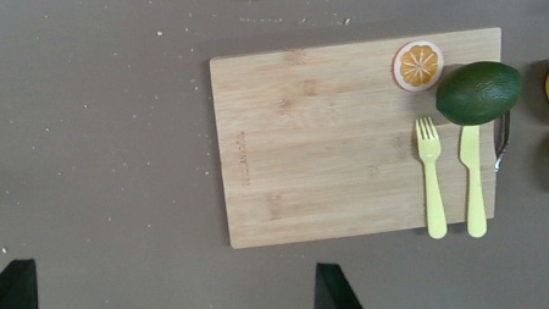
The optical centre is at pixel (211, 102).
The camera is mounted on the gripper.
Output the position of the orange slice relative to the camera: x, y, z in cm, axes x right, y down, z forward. [23.2, -4.4, 52.6]
